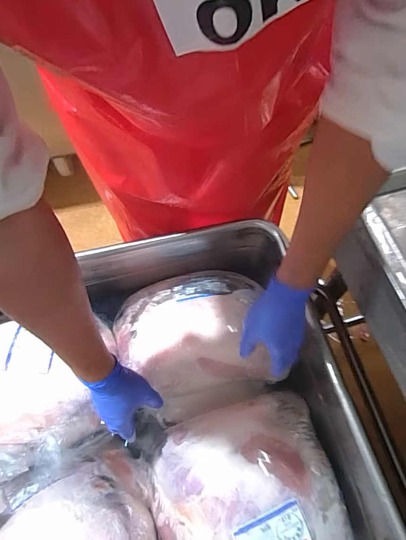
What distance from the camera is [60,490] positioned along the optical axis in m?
0.512

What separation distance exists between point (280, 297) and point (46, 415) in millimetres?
418

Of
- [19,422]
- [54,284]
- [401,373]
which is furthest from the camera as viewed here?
[19,422]

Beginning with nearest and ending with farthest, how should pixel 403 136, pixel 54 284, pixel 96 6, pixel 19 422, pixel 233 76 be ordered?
1. pixel 96 6
2. pixel 233 76
3. pixel 403 136
4. pixel 54 284
5. pixel 19 422

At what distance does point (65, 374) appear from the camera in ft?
1.884

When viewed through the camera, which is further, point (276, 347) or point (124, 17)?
point (276, 347)

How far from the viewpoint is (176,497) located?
0.502 meters

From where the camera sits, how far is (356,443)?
0.460 meters

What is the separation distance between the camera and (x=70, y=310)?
39.6 centimetres

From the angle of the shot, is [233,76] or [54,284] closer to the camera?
[233,76]

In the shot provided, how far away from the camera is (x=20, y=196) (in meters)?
0.282

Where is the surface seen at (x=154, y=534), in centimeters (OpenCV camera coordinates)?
(-7.5, 40.6, 49.6)

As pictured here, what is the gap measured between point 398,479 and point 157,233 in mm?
572

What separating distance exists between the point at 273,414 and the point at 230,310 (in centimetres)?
19.6

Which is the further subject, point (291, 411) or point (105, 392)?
point (291, 411)

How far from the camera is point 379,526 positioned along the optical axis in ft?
1.442

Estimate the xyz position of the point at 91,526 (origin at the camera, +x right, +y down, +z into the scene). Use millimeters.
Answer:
(-160, 369, 467)

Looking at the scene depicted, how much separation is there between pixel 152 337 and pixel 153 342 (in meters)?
0.012

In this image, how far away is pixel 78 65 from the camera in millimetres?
241

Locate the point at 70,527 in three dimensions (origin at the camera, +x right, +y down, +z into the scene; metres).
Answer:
(-0.191, 0.370, 0.466)

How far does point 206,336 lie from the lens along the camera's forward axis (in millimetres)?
584

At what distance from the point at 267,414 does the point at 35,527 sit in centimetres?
39.1

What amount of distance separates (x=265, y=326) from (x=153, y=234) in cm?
31.4
